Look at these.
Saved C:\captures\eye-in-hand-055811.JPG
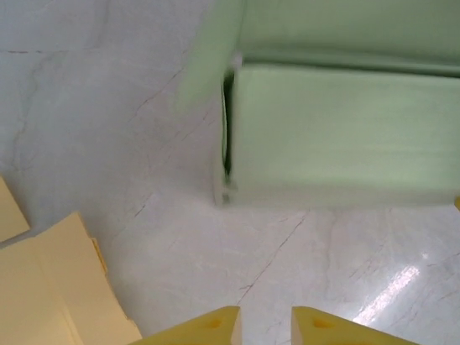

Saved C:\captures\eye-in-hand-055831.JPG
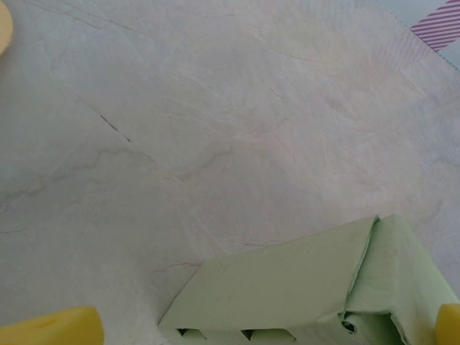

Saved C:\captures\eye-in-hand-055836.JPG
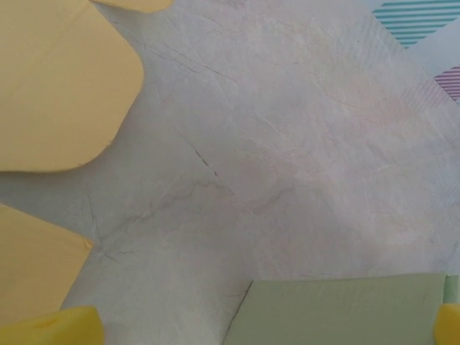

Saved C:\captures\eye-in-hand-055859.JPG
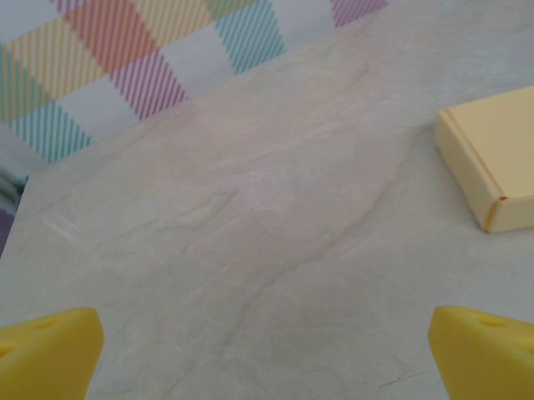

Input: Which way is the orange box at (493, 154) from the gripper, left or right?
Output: right
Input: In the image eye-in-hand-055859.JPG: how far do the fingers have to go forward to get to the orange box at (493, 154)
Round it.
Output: roughly 6 in
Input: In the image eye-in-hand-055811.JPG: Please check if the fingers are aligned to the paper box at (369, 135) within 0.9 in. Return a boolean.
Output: false
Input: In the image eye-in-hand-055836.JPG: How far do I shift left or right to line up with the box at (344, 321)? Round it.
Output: 1 in right
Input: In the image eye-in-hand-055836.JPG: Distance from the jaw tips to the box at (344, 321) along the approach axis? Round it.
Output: roughly 1 in
